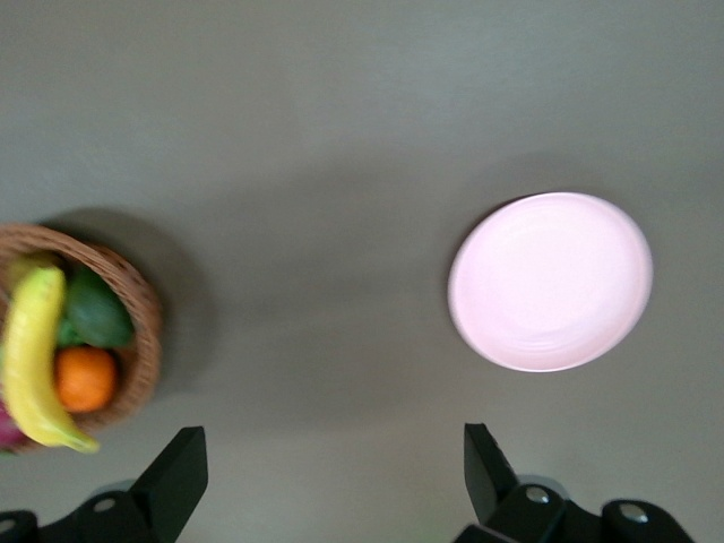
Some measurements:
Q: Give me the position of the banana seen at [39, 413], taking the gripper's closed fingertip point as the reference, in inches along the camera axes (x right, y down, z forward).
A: (-12.4, 3.2, 10.6)
